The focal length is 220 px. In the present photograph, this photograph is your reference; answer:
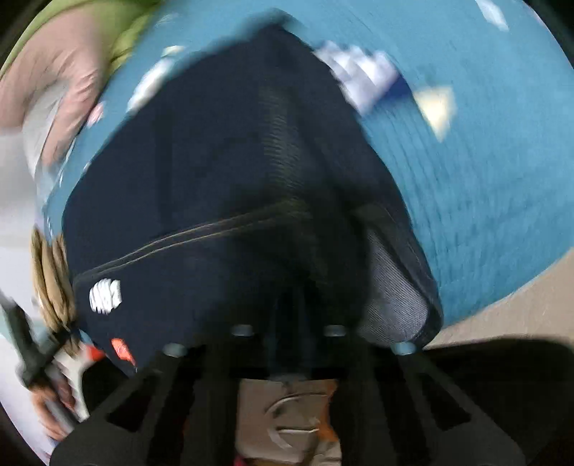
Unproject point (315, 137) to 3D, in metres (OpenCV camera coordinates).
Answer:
(0.018, -0.061, 0.129)

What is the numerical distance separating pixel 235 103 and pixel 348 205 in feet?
0.370

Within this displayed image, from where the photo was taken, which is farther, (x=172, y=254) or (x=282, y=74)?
(x=172, y=254)

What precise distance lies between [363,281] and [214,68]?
0.698ft

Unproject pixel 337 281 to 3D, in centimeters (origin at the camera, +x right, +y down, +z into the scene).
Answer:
(2.8, 2.6, 12.0)

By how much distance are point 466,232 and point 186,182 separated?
20.3 centimetres

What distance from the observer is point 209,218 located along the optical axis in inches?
5.85

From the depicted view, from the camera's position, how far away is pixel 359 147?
12.6 cm

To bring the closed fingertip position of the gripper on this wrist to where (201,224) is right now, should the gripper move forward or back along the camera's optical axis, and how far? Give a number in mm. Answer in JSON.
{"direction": "forward", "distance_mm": 22}

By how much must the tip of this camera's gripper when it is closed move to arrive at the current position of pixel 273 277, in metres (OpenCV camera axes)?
(-0.009, -0.010, 0.003)

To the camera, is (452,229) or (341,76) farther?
(341,76)

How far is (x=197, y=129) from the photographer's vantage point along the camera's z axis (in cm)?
15.6

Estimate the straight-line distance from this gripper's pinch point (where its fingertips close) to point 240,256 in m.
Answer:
0.040

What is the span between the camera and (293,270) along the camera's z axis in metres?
0.128

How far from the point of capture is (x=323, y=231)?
123 millimetres

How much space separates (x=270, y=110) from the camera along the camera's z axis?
0.134 m

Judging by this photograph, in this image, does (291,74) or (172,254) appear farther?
(172,254)

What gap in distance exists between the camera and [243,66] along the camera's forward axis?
0.467 feet

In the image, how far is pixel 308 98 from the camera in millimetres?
131

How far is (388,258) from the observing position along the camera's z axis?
4.50 inches

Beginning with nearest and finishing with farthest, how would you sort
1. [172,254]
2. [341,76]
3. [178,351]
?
[178,351]
[341,76]
[172,254]

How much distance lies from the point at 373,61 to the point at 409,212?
121 mm

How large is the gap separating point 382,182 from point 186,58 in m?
0.293

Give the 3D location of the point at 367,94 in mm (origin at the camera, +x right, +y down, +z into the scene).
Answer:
(57, -100, 127)

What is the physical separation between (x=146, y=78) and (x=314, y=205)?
1.192 ft

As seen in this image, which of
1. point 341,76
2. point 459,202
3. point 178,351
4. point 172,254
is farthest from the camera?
point 172,254

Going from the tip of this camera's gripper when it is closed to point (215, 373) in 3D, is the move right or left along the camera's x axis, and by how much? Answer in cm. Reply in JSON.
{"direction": "left", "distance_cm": 2.4}
